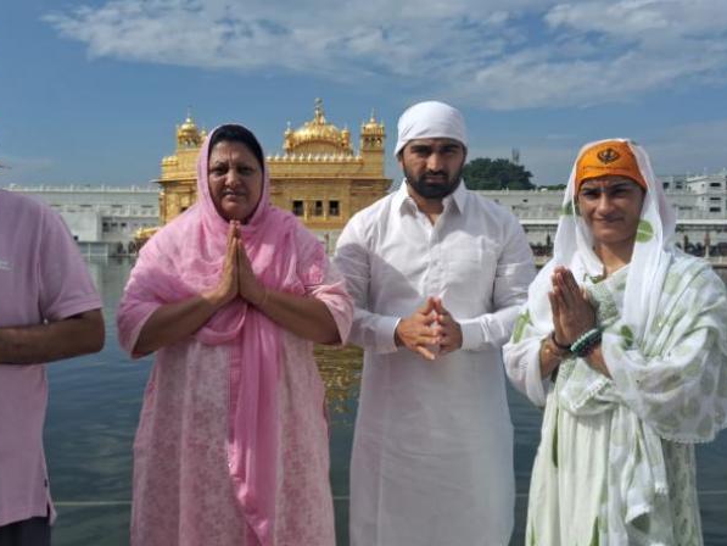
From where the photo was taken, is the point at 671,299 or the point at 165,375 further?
the point at 165,375

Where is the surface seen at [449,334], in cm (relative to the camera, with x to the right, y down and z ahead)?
(28, 20, 234)

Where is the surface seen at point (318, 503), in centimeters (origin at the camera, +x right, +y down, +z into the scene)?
(-14, 72, 222)

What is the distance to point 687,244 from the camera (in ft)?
118

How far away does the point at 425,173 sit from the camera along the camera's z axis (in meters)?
2.59

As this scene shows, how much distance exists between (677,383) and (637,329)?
17 cm

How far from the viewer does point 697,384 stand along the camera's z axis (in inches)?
71.6

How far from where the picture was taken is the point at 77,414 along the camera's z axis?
583 centimetres

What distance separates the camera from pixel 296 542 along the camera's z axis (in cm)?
217

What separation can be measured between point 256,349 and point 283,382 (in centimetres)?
14

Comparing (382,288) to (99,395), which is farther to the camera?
(99,395)

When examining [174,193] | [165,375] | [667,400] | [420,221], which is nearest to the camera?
[667,400]

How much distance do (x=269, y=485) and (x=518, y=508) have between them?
6.22ft

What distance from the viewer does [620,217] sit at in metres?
1.99

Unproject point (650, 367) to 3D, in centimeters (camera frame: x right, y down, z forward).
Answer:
(72, 24, 181)

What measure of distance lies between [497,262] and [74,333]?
1481 millimetres

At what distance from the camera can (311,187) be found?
26.3 metres

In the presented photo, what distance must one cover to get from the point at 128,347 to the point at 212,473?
46 cm

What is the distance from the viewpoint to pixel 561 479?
2028mm

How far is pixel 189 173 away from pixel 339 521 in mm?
25571

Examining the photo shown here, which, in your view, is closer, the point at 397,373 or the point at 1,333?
the point at 1,333

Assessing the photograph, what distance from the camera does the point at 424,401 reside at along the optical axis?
8.31 feet

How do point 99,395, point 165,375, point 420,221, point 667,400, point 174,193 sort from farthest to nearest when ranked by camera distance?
point 174,193 > point 99,395 > point 420,221 > point 165,375 > point 667,400
